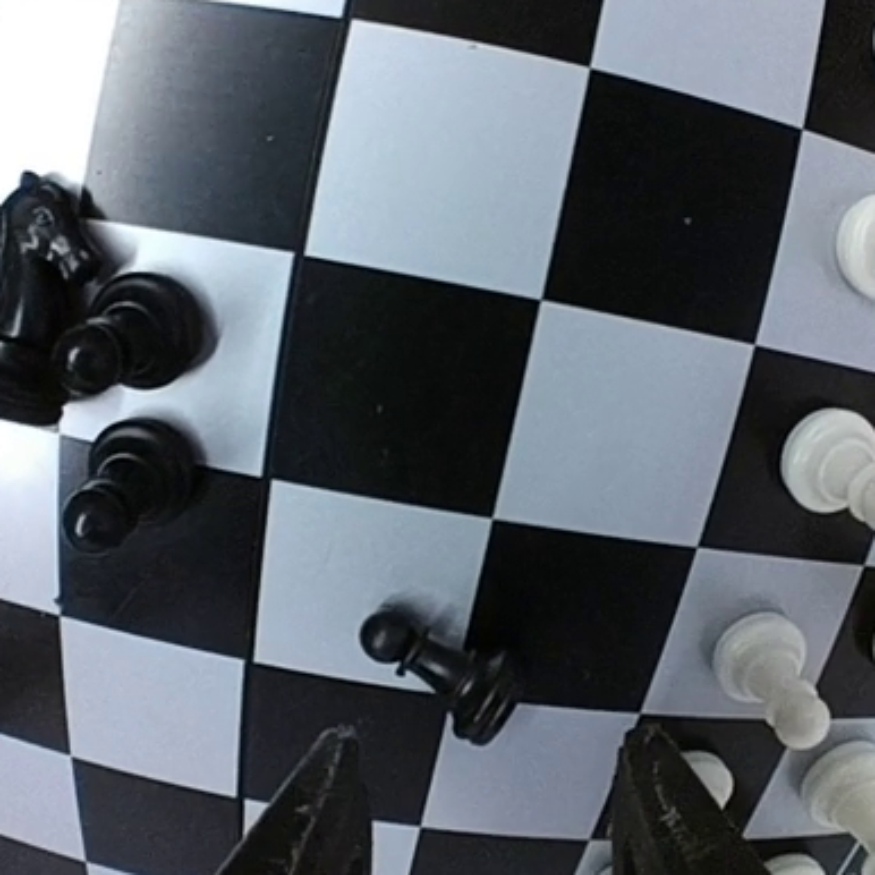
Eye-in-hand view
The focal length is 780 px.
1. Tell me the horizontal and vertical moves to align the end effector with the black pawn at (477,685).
left by 0.002 metres and up by 0.001 metres
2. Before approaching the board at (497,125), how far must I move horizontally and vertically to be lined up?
right by 0.001 metres and up by 0.074 metres
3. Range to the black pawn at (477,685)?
0.106 metres
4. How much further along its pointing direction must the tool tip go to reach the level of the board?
0.039 metres
